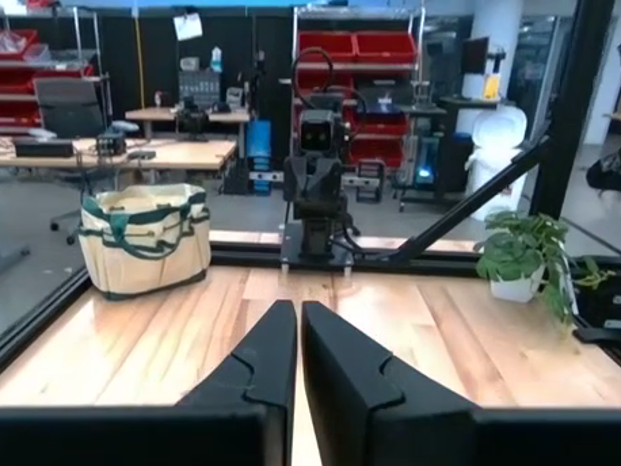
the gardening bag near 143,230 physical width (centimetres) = 19.1
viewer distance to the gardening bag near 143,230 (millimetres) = 617
